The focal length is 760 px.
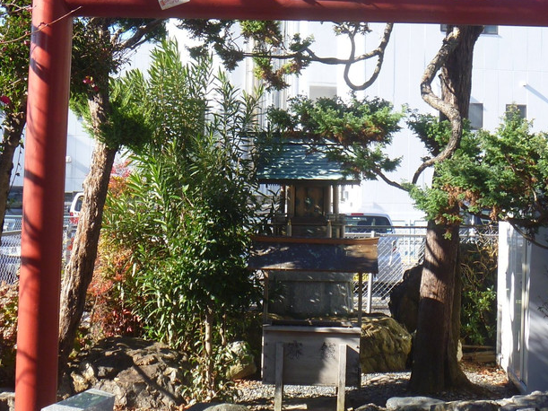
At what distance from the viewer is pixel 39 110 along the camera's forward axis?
15.8ft

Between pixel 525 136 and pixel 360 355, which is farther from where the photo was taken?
pixel 360 355

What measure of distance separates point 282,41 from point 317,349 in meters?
3.83

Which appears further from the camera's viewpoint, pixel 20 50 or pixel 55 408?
pixel 20 50

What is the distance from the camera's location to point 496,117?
76.1ft

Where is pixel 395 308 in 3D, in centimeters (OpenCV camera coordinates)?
(168, 142, 1062)

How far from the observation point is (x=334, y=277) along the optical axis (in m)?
7.69

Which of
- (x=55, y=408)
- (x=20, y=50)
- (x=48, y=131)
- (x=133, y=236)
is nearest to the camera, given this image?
(x=55, y=408)

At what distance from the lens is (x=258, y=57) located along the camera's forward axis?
8942mm

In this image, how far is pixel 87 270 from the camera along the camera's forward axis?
26.6 feet

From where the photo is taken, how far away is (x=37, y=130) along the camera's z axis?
481cm

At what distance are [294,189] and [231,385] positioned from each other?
2.18 meters

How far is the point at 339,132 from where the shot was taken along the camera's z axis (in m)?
7.92

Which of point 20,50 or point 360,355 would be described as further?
point 360,355

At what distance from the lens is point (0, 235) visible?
6.10 meters

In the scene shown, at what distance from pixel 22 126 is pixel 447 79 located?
4.55m

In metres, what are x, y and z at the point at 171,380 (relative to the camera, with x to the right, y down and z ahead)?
(-1.02, 1.76, 7.88)

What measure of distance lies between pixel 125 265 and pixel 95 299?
0.58 metres

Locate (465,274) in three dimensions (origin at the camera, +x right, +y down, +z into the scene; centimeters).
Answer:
(274, 98, 1093)

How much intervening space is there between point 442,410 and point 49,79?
13.9 ft

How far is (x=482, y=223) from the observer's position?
37.8 ft

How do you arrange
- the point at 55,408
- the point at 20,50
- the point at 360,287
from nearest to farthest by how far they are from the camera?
the point at 55,408
the point at 20,50
the point at 360,287

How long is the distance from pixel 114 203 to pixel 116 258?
2.30ft
